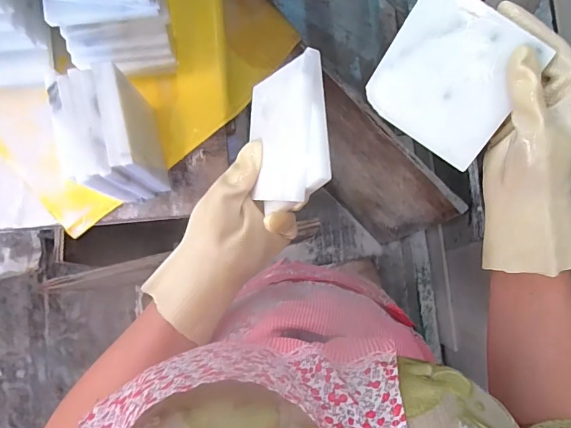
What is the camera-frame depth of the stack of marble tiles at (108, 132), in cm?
40.9
